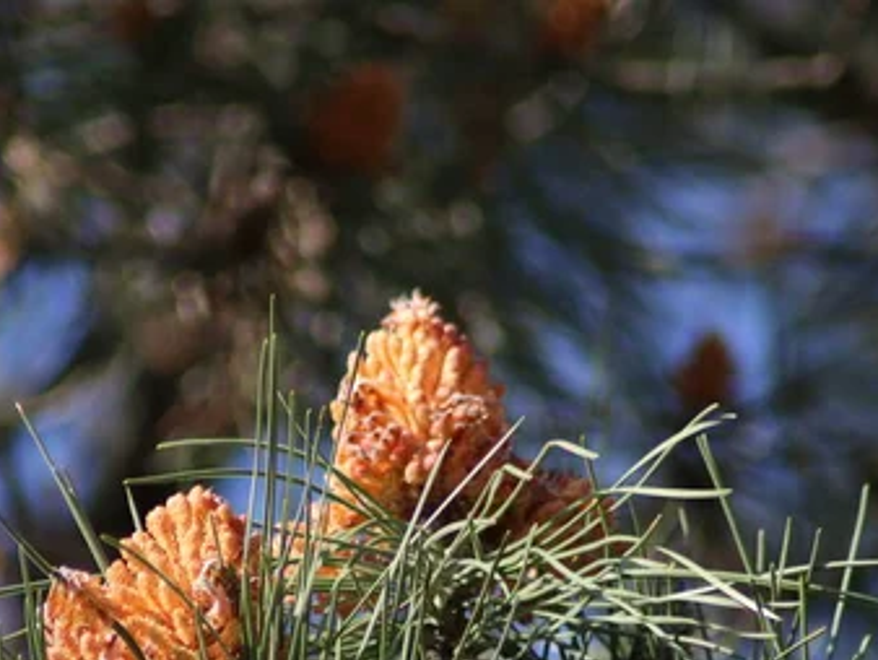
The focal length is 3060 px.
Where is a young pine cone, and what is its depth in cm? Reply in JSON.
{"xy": [442, 437], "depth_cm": 64.5}
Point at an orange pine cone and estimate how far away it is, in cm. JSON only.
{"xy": [151, 619], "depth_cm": 60.0}
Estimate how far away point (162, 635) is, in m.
0.599
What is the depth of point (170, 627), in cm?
60.0
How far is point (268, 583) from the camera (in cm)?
59.9
